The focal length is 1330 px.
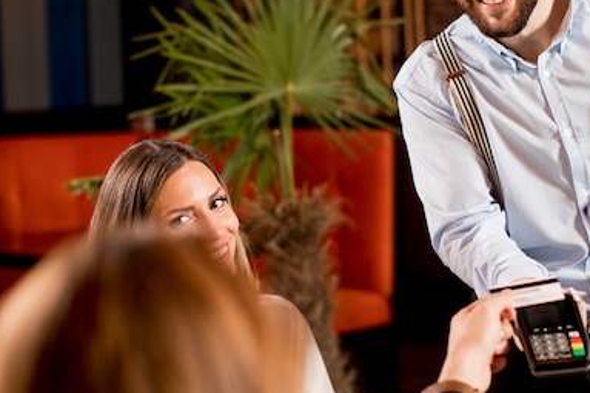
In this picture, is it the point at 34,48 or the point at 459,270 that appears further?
the point at 34,48

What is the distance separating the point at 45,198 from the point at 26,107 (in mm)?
686

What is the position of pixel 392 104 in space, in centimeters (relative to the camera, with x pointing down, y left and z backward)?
(-29, -30, -408)

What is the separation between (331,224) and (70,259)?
317 centimetres

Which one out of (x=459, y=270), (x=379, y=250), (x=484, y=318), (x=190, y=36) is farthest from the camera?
(x=379, y=250)

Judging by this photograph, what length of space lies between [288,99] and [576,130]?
1886 mm

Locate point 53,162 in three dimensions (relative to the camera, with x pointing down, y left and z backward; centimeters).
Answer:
(-13, 96, -529)

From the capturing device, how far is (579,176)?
7.05 feet

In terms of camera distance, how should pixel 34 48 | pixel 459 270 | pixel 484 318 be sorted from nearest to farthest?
pixel 484 318, pixel 459 270, pixel 34 48

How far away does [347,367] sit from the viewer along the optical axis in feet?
15.4

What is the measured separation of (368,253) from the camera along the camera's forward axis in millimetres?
4920

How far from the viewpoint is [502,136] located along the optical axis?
2.21 meters

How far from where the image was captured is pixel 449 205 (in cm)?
216

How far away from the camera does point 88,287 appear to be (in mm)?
913

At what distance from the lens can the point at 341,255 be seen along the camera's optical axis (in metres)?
5.04

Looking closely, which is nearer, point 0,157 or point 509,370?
point 509,370

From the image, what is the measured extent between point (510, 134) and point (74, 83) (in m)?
4.00

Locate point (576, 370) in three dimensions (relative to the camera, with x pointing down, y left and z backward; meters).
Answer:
(0.22, -0.35, -1.66)

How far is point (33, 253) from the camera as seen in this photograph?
4.22m

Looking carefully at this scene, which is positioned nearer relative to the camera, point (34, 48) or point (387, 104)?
point (387, 104)

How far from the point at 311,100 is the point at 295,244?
44 centimetres

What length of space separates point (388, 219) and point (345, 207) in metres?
0.18

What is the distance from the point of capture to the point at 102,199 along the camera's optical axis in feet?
7.48
